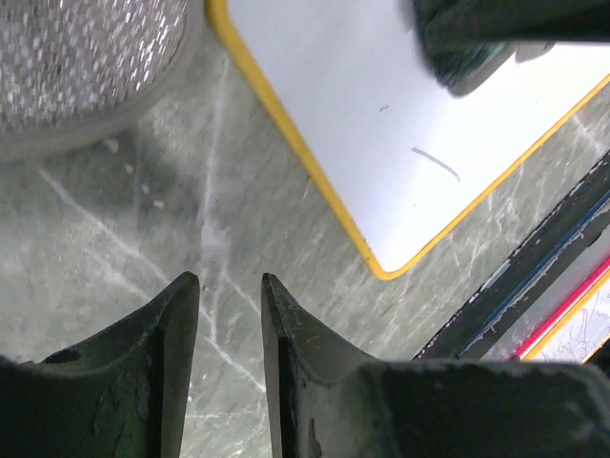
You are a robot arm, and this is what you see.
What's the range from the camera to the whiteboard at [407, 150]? 209mm or so.
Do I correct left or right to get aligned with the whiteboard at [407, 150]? Right.
